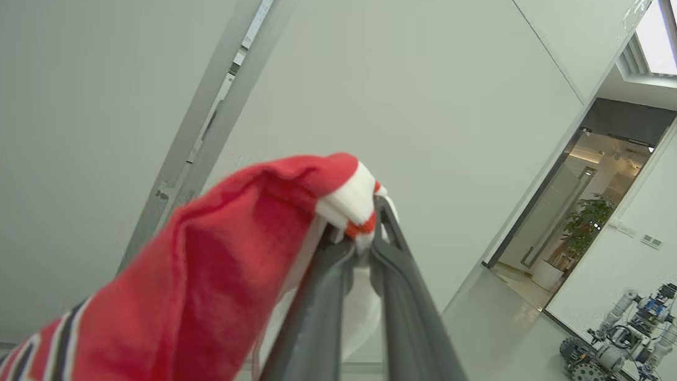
Q1. How far does pixel (110, 199) sit from pixel (200, 126) (cm)?
A1. 21.1 cm

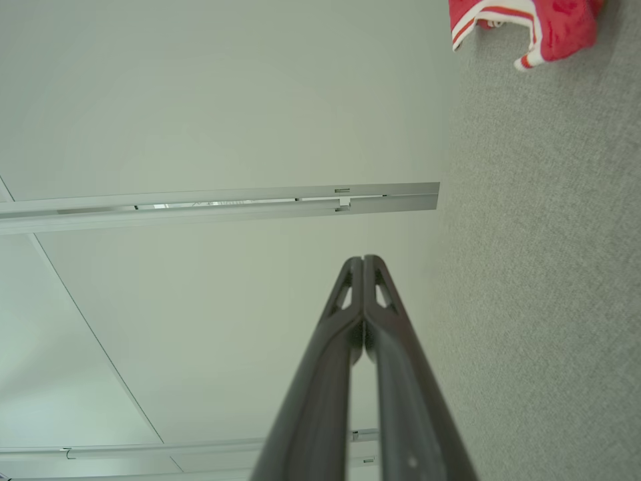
Q2. How far does pixel (206, 230) sit from pixel (135, 182) (cm)?
A2. 17.9 cm

